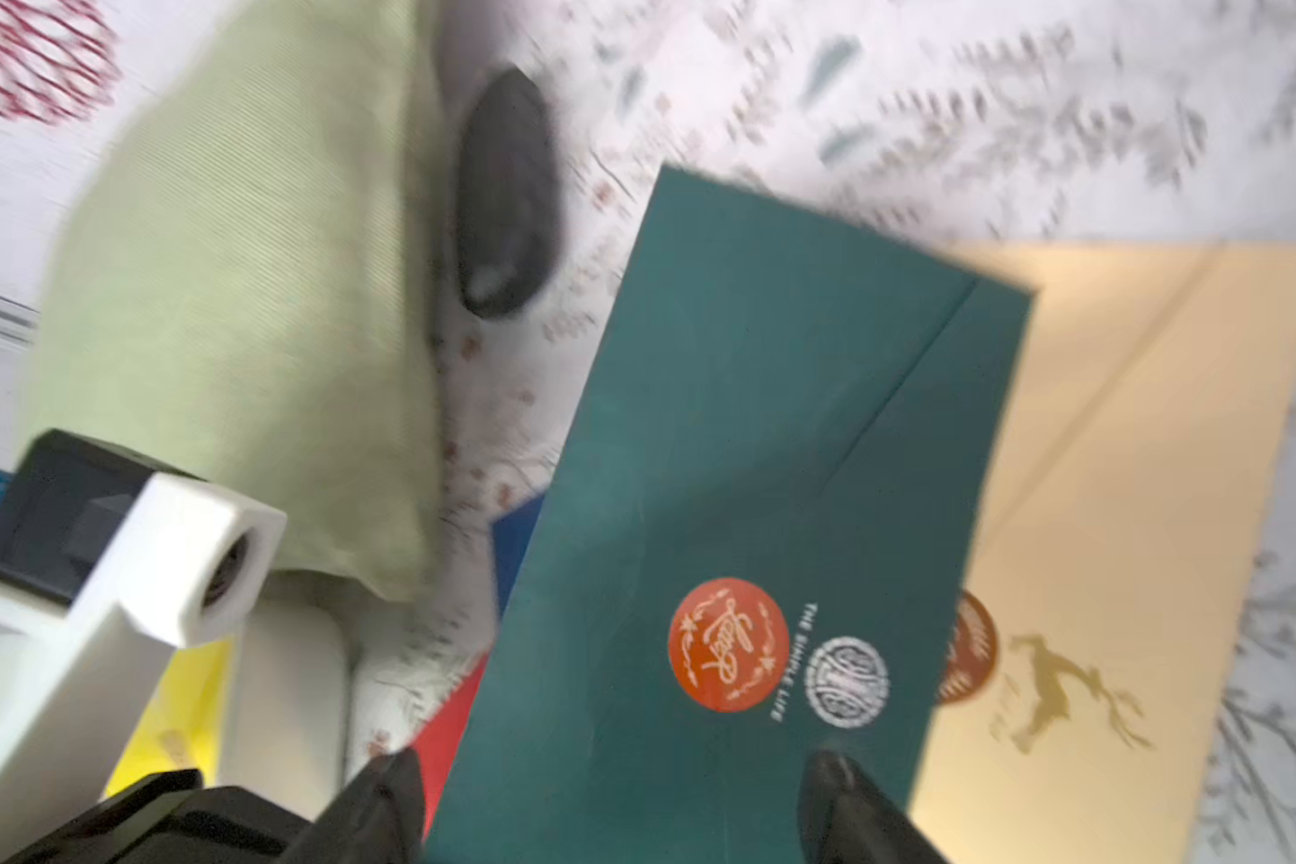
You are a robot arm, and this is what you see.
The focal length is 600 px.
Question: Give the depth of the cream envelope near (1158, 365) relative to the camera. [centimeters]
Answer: about 15.2 centimeters

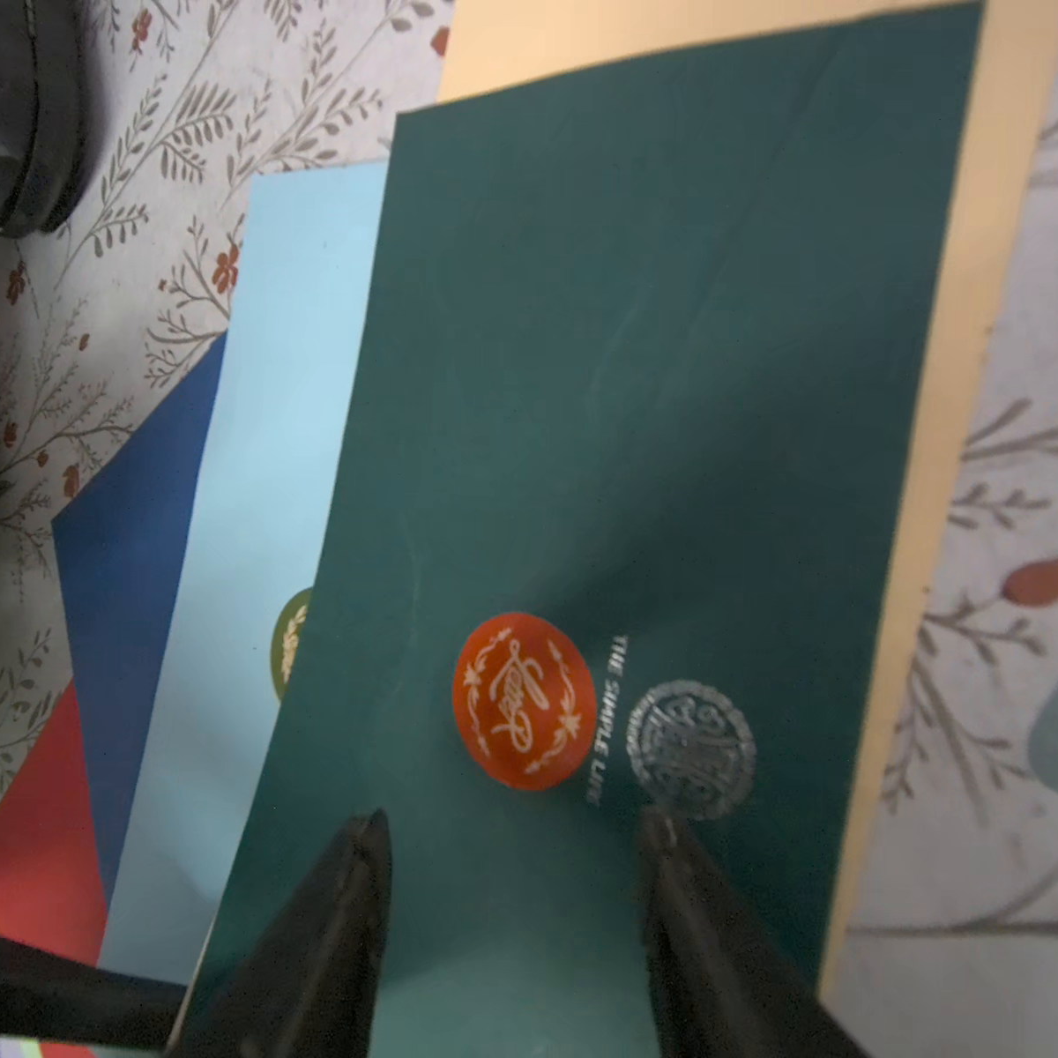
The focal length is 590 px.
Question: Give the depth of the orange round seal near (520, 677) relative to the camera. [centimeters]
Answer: about 10.8 centimeters

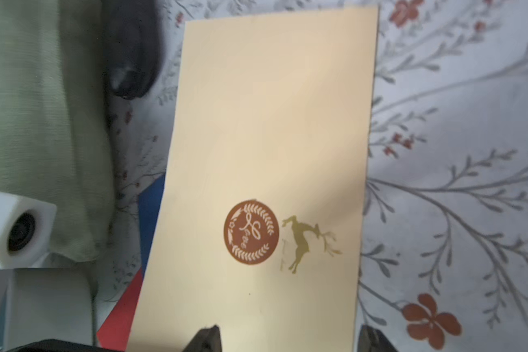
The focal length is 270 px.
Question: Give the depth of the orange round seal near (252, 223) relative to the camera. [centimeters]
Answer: about 14.5 centimeters

